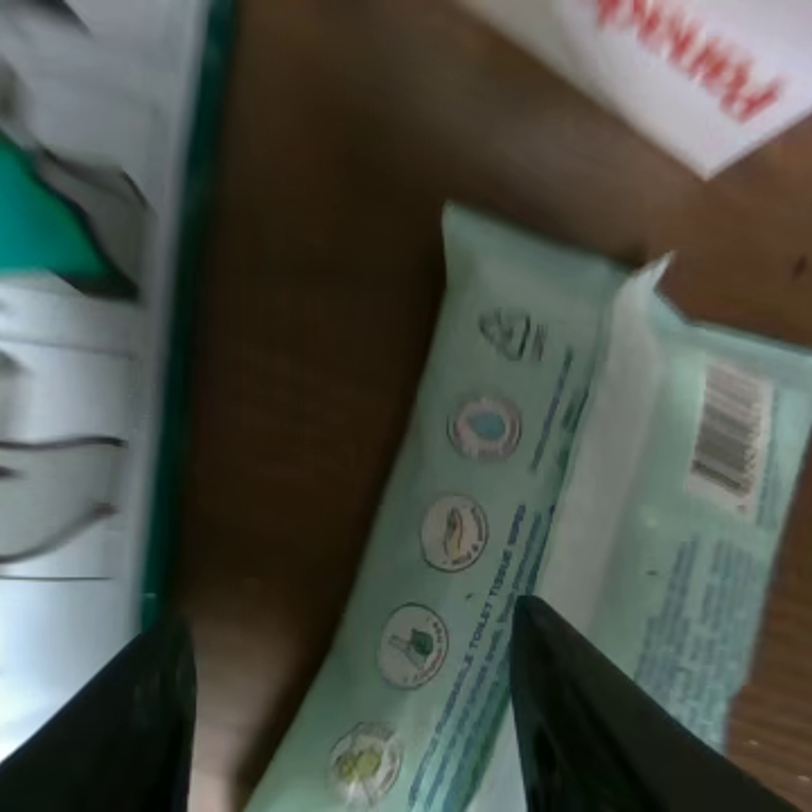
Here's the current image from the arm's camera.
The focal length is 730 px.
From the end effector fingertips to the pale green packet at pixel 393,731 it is 1.6 in.
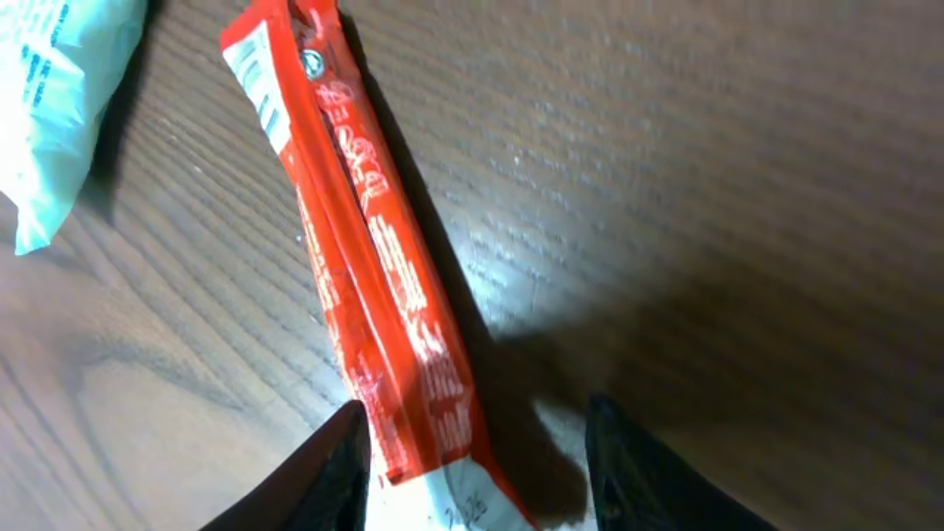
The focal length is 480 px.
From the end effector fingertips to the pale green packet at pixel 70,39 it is 5.9 in.
